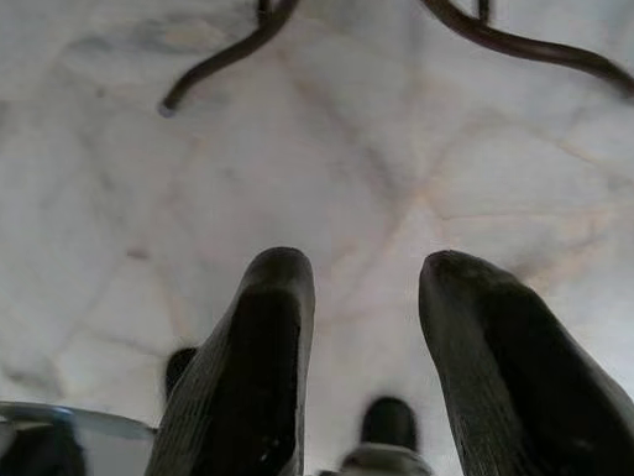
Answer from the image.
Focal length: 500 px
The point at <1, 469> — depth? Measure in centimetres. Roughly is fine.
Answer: 28 centimetres
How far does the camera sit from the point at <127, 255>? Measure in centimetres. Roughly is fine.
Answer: 74 centimetres
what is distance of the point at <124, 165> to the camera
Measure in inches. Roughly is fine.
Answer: 31 inches
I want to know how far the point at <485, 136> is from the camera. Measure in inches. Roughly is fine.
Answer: 26 inches
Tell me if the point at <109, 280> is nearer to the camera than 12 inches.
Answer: no
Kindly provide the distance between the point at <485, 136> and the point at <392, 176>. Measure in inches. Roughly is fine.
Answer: 5 inches
